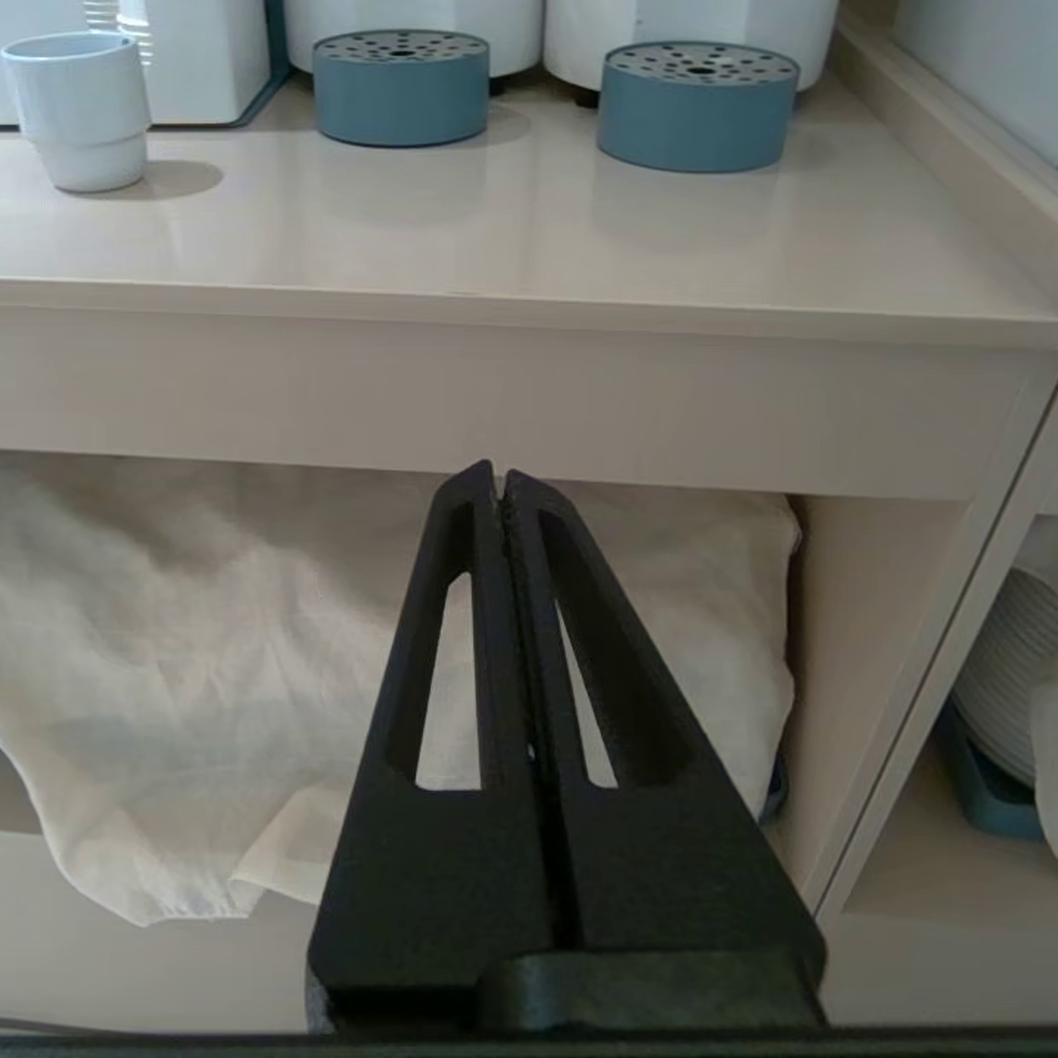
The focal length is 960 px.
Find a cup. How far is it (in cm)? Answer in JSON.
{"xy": [72, 71], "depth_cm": 53.3}
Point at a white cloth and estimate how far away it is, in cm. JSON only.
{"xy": [163, 589], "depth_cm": 79.3}
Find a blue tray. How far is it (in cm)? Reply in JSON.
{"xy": [994, 798], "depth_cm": 78.4}
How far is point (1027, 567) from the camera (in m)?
0.72
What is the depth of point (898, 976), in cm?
78.9
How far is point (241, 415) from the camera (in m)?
0.52
